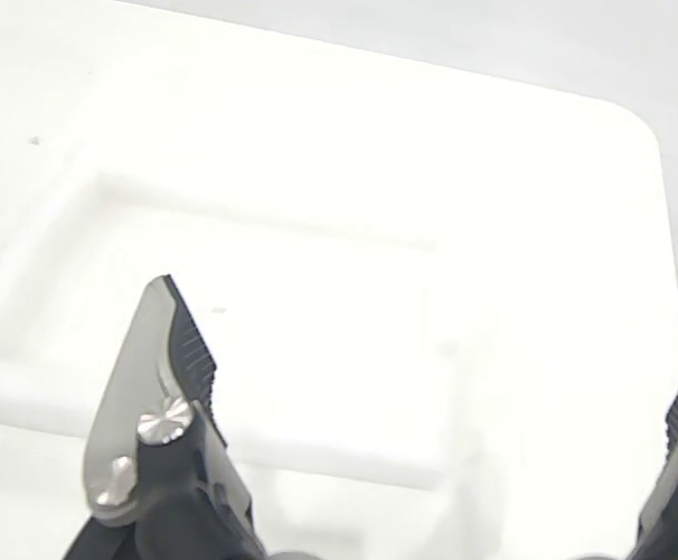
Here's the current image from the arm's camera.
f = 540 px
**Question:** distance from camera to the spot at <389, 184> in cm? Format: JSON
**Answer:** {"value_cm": 40.9}

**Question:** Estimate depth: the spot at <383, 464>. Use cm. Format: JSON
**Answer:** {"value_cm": 26.3}

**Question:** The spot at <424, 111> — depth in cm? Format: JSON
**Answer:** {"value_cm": 45.3}

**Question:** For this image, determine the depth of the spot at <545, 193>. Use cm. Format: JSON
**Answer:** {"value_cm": 40.5}

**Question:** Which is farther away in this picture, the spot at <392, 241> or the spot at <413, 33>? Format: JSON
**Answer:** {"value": "spot at <413, 33>"}

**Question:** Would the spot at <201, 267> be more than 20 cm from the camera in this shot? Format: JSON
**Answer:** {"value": true}

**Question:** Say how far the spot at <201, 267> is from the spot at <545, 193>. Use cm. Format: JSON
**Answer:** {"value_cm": 26.2}

